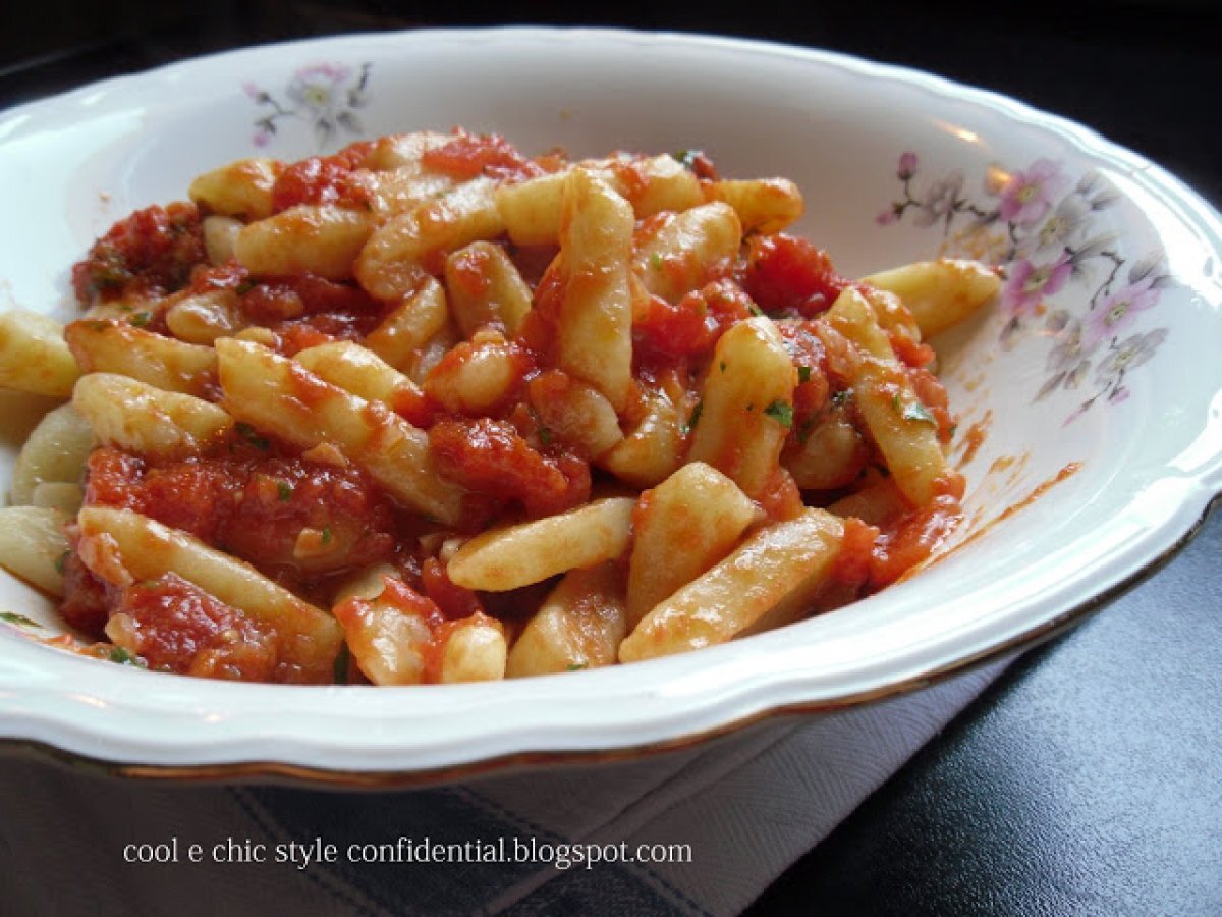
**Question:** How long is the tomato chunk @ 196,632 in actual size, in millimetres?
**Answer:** 26 millimeters

